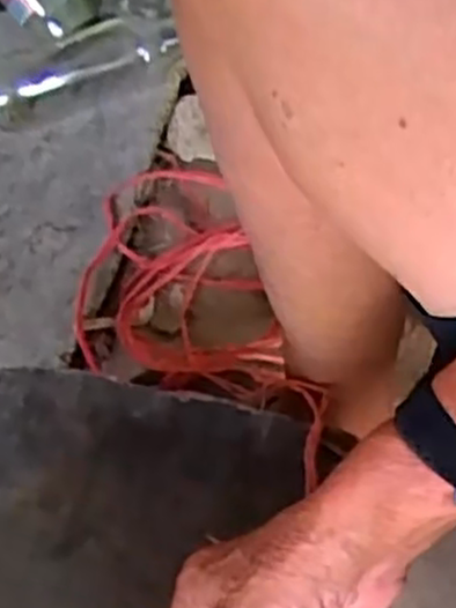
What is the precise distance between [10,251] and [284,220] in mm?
476

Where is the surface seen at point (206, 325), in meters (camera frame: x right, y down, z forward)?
(-0.020, 0.023, 0.855)

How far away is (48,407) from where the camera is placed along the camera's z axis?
57.0 cm

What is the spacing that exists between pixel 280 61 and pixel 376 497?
0.582 feet

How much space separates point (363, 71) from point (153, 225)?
1.817ft

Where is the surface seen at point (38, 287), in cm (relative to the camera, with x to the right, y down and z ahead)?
(-17.4, -1.3, 83.1)

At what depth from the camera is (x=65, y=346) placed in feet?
2.634

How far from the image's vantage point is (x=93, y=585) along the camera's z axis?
0.505m

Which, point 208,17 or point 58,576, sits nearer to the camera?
point 208,17

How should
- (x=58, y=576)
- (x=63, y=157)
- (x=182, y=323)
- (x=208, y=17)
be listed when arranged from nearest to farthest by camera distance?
(x=208, y=17) → (x=58, y=576) → (x=182, y=323) → (x=63, y=157)

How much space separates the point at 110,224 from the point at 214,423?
0.355 meters

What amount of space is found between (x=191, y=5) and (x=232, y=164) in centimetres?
8.8

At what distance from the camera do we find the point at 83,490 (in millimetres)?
539

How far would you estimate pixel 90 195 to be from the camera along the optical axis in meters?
0.894

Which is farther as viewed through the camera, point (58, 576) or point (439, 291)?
point (58, 576)

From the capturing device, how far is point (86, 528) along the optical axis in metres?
0.523

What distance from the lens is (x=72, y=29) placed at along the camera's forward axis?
0.933 meters

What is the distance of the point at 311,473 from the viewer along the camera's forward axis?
0.521m

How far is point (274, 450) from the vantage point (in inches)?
21.27

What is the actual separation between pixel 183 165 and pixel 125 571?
49.7 centimetres

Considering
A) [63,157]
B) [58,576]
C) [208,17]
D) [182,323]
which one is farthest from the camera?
[63,157]

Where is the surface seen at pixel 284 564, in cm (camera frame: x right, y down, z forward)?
(2.4, 11.0, 36.2)
